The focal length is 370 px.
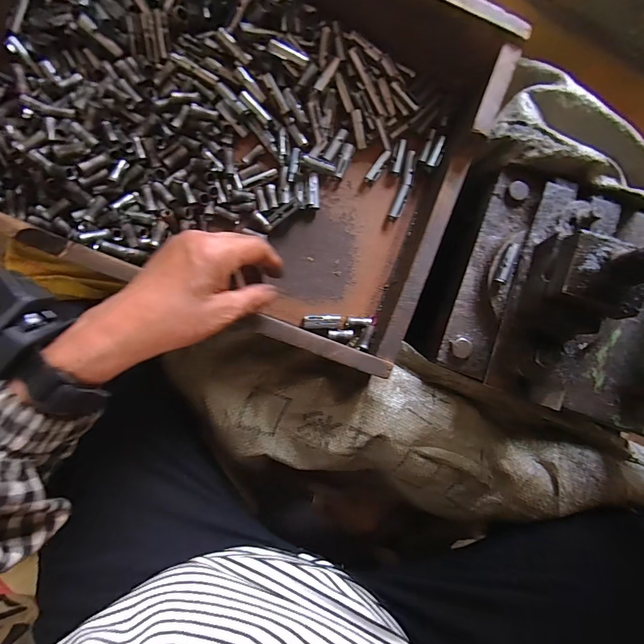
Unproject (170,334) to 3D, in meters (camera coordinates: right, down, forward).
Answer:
(-0.099, 0.008, 0.240)

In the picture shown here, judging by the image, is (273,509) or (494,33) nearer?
(494,33)

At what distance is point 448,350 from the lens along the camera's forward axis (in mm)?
359

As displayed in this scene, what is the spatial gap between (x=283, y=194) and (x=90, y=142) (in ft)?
0.566

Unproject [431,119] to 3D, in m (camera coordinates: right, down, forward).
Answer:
(0.116, -0.213, 0.388)

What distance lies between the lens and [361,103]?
37.4 centimetres

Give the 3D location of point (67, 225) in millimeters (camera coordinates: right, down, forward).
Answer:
(-231, -88, 335)

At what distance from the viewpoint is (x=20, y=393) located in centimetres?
22.4

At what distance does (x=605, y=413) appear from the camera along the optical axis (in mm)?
357

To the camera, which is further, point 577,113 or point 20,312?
point 577,113

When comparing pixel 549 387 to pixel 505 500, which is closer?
pixel 549 387

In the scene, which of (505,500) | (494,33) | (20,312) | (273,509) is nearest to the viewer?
(20,312)

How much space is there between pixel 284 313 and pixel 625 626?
0.427 meters

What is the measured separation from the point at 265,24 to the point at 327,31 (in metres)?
0.059

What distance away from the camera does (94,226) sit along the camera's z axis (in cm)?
32.9

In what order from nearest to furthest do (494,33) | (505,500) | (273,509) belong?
(494,33) < (505,500) < (273,509)

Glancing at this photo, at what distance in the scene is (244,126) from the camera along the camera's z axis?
372 millimetres

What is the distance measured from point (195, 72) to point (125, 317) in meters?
0.266

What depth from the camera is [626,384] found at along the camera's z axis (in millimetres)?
348

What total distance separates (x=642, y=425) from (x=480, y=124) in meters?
0.322

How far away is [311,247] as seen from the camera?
38.4cm

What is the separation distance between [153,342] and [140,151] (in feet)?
0.684

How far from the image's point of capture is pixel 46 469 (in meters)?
0.270
